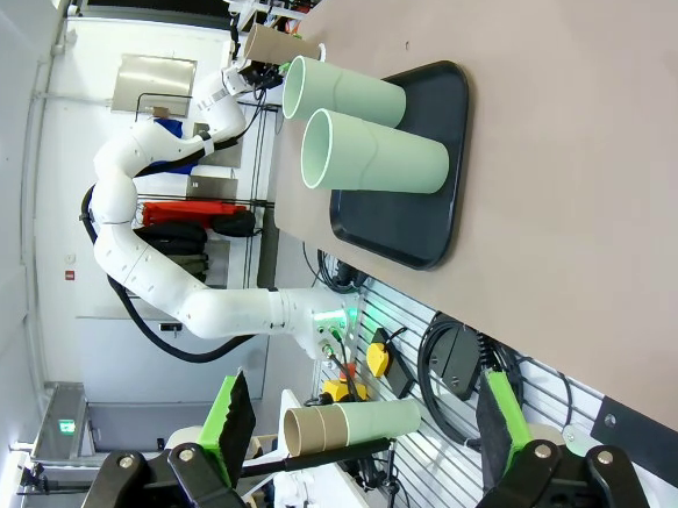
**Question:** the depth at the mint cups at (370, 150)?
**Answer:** Maybe 1.4 feet.

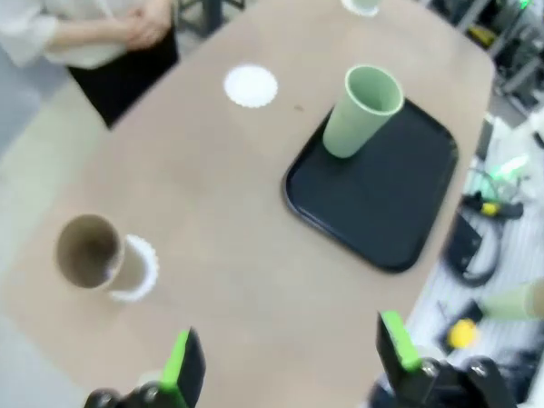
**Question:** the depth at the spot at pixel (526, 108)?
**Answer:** Maybe 6.6 feet.

